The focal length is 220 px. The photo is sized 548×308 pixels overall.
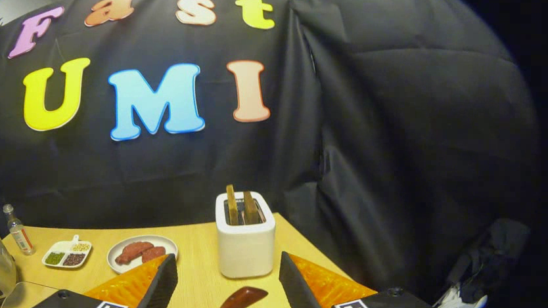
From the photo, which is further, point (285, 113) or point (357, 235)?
point (285, 113)

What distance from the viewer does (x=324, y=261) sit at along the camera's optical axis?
0.456m

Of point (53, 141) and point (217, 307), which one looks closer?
point (217, 307)

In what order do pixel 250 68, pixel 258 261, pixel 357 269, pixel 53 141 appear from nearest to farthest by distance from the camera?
pixel 258 261 < pixel 53 141 < pixel 357 269 < pixel 250 68

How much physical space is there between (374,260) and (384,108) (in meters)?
0.661

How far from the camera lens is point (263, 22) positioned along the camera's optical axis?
0.939 metres

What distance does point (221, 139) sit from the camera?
85.5cm

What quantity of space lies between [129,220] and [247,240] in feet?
2.014

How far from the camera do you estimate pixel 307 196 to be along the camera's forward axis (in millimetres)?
992

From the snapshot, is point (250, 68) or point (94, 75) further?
point (250, 68)

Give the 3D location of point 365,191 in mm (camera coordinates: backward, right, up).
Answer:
(-796, 381, -161)

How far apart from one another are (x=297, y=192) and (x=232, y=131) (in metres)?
0.445

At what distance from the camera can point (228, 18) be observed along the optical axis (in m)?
0.849

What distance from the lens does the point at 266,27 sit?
0.948m

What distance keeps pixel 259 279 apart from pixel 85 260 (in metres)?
0.492

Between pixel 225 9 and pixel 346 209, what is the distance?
4.020 feet

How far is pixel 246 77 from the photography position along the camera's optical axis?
2.936ft

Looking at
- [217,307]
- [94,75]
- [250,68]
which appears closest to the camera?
[217,307]

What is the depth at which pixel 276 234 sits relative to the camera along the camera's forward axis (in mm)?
600

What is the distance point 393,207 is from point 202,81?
94.1 centimetres

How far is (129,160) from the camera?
0.667 metres

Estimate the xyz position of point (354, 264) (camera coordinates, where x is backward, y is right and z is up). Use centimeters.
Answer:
(-73.7, 37.2, -50.9)

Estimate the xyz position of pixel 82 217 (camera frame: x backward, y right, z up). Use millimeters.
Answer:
(-554, -761, -287)
